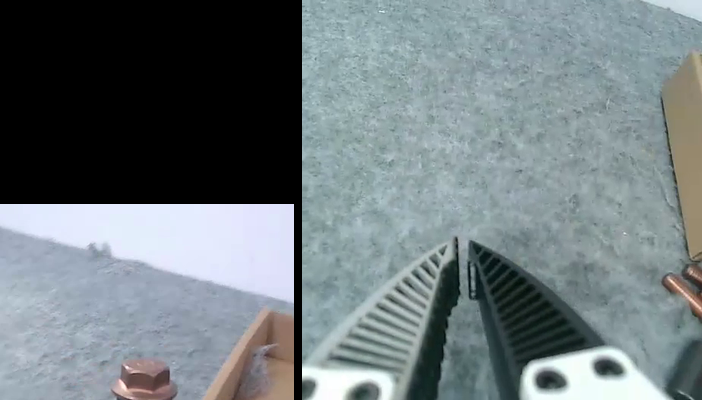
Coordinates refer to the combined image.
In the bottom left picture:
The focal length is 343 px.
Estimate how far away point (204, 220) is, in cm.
45.8
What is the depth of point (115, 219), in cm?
52.5
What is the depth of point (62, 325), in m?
0.37
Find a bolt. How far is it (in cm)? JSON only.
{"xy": [145, 379], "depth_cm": 11.0}
